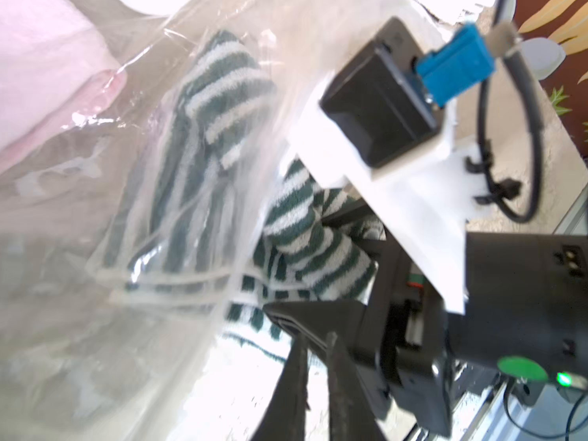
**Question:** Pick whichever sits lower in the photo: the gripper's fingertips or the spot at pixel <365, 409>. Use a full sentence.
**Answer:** The spot at pixel <365, 409> is lower in the photo.

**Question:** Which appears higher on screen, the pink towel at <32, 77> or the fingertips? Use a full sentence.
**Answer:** In the image, the pink towel at <32, 77> appears higher than the fingertips.

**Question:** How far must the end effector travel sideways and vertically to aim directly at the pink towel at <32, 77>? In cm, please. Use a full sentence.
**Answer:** The alignment correction needed for the pink towel at <32, 77> in the gripper's frame is 19.6 cm to the left and 7.7 cm up.

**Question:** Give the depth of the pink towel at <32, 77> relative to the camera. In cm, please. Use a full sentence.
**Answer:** Seen from the camera, the pink towel at <32, 77> lies at a depth of 18.0 cm.

